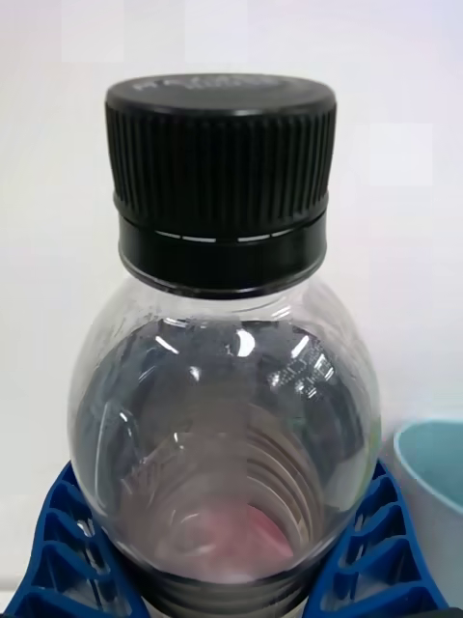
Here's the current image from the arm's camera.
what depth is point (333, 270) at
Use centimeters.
36.3
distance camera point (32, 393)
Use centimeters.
37.2
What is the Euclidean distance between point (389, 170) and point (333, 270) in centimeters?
10.3
